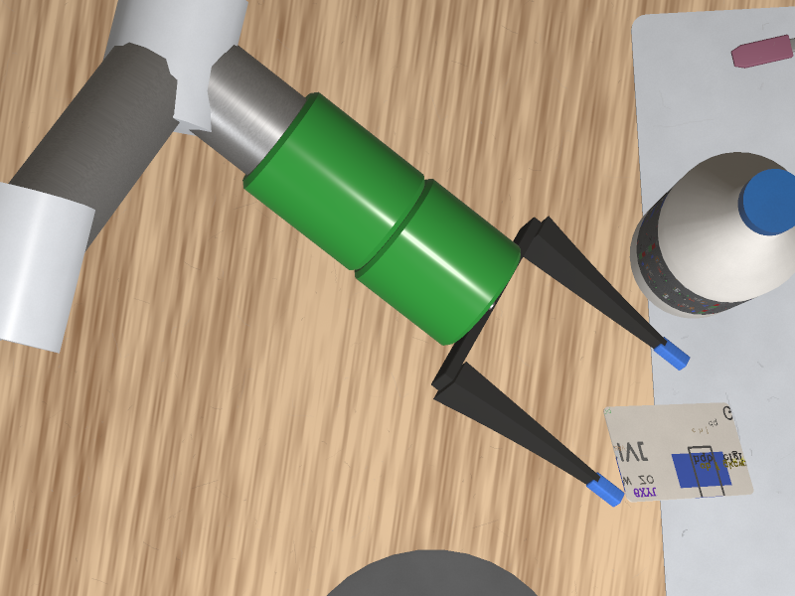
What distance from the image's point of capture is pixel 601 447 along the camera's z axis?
1.371 m

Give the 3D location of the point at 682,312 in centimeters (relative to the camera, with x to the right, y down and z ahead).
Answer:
(16.6, 0.8, 134.0)

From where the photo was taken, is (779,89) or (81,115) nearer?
(81,115)

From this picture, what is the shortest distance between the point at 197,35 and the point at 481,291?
0.643 ft

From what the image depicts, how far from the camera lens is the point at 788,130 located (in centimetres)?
138.1

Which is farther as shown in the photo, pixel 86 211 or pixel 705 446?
pixel 705 446

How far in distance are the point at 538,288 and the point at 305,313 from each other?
5.52 inches

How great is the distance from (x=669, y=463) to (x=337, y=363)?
235mm

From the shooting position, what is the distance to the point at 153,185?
1.382m

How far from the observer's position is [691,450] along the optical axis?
1.247 meters

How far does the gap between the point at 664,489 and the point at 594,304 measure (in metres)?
0.111

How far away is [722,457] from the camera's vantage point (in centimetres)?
125.5

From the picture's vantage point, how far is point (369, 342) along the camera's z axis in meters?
1.376

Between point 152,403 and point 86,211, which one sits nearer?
point 86,211

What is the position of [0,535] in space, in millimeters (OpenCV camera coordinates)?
(-236, 142, 1368)

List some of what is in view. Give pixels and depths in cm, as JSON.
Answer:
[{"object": "bottle", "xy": [717, 236], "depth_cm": 114.8}]

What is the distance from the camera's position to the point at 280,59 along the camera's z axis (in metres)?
1.387

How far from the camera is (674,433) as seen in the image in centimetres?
124.6
